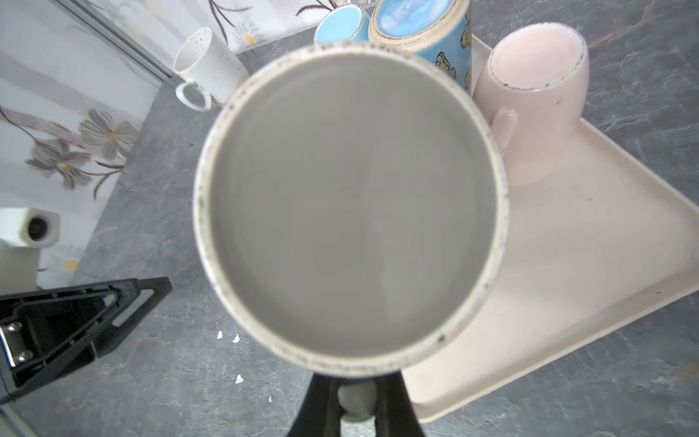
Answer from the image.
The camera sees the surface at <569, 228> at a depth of 20.5 cm.
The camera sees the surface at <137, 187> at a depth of 54.2 cm.
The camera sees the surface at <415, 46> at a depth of 18.9 cm.
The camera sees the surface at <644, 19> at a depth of 23.6 cm.
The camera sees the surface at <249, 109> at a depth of 6.1 cm.
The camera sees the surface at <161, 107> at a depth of 63.7 cm.
